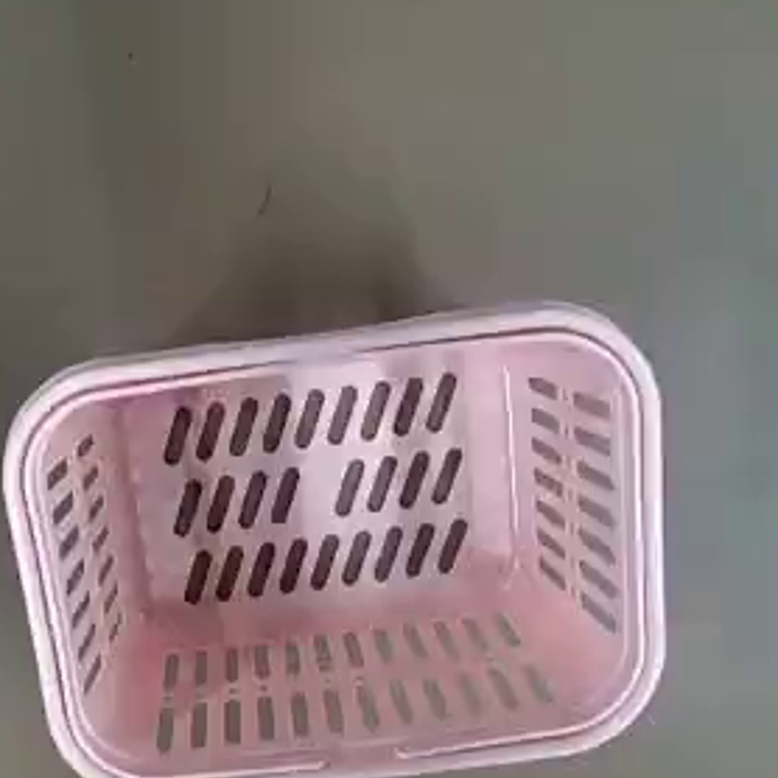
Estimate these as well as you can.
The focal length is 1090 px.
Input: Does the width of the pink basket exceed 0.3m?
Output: no
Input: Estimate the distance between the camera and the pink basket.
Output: about 0.619m
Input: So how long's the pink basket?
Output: about 0.272m
